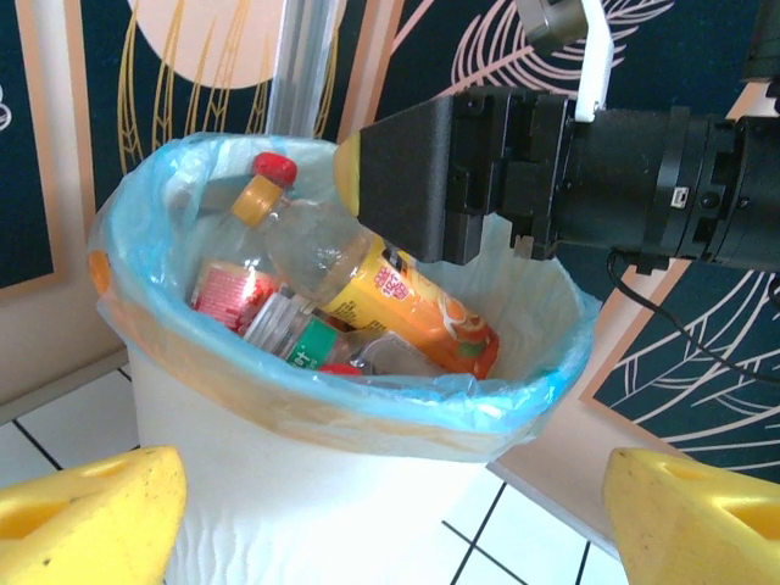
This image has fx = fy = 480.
- Suppose the red cap @ (272, 165) and a cup placed at the exact middle of the image trade positions. Which way does the cup travel, right or left?
= left
- Where would you grab the red cap @ (272, 165), its right or left side, to pull it in toward the middle of the image?
= right
